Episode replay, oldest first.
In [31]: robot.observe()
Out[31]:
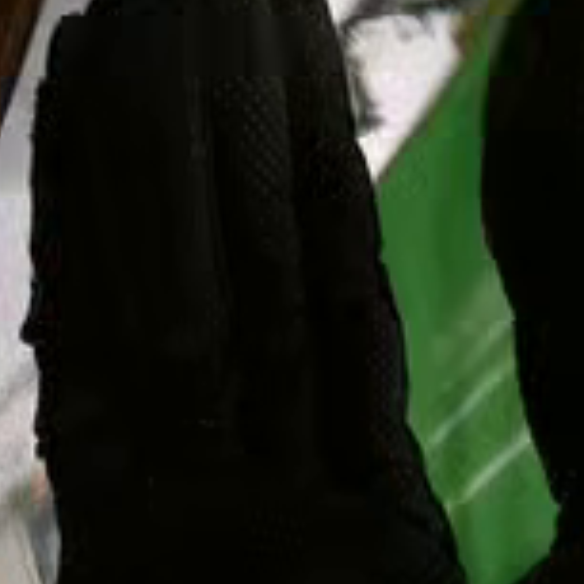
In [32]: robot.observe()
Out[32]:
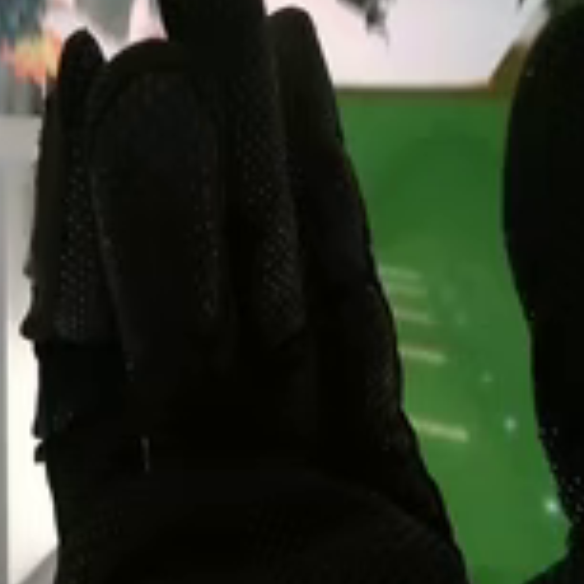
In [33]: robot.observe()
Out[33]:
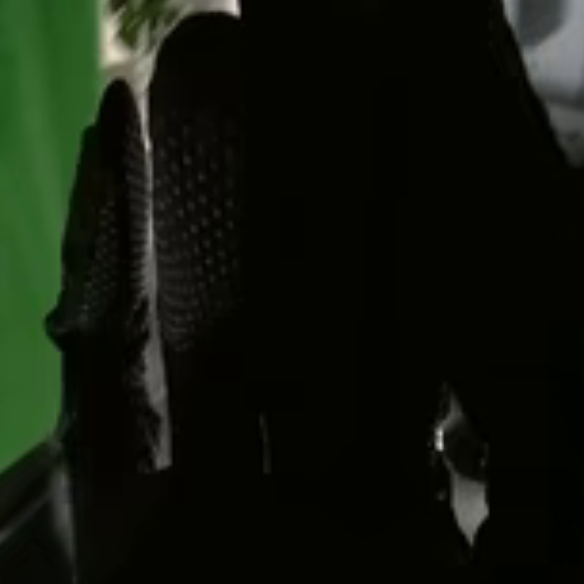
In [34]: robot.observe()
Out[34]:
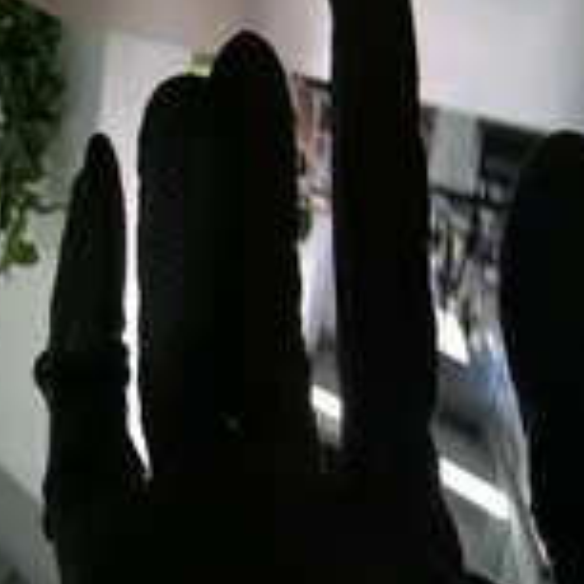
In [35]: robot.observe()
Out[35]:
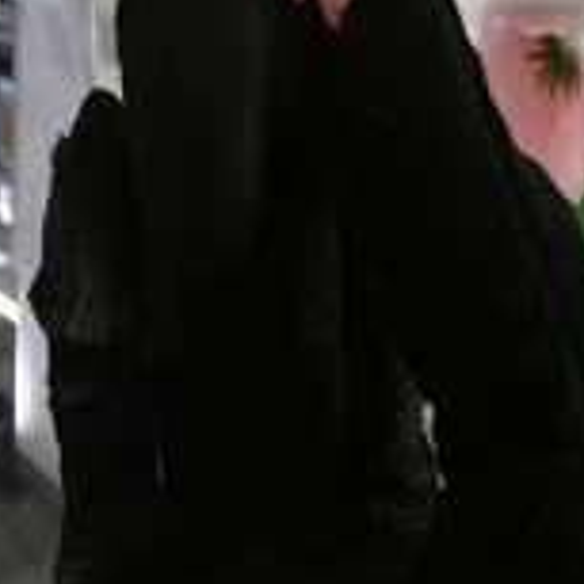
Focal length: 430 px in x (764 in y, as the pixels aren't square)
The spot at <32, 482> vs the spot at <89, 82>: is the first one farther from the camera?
yes
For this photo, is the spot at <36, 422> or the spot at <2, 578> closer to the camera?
the spot at <2, 578>
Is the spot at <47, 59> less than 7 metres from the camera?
yes
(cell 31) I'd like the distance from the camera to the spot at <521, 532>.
The camera is 1.3 metres from the spot at <521, 532>.
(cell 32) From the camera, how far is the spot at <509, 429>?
I'd say 1.2 metres.
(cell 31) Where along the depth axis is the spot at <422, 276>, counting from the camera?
Somewhere near 1.4 metres.
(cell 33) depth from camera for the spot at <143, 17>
Looks like 2.5 metres.
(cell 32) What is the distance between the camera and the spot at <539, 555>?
Depth: 1.2 metres.
